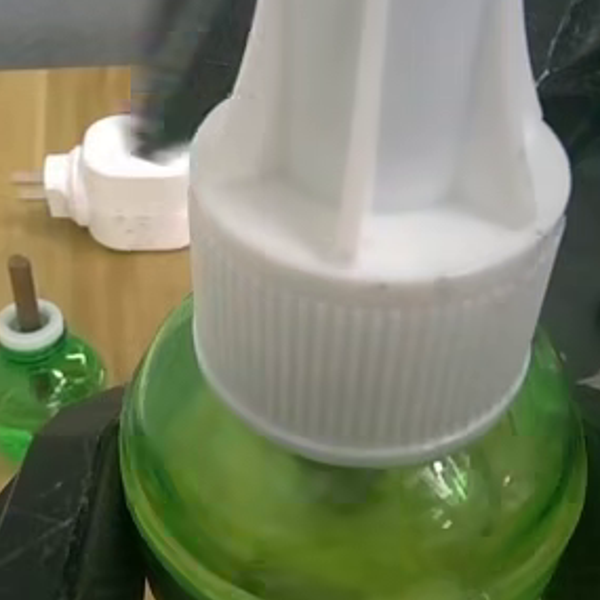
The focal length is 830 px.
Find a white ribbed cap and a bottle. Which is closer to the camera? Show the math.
White ribbed cap: pixel (380, 175), depth: about 5.5 cm
Bottle: pixel (43, 367), depth: about 25.3 cm
Comparison: 5.5 < 25.3
Closer: white ribbed cap
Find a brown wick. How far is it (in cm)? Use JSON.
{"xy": [20, 270], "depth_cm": 24.1}
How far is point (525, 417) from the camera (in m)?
0.068
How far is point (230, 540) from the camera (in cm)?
6.5
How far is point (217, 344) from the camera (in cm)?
6.3
